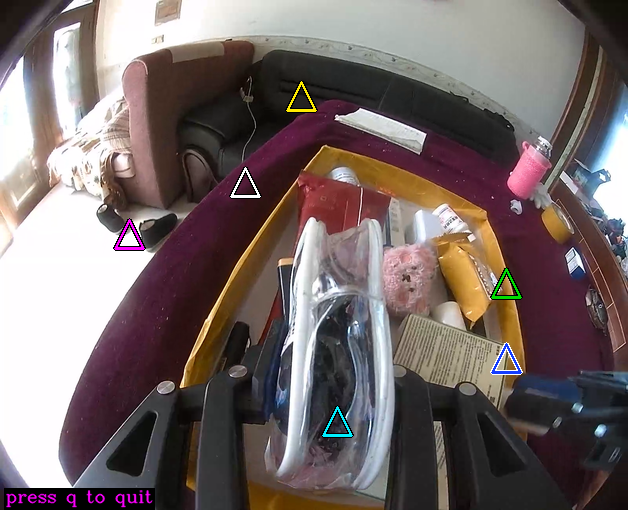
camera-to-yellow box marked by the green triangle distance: 176 millimeters
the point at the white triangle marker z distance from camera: 235 millimeters
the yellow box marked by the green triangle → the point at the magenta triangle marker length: 1499 millimeters
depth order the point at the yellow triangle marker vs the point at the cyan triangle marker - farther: The point at the yellow triangle marker
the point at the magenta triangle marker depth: 1040 millimeters
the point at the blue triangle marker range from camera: 95 millimeters
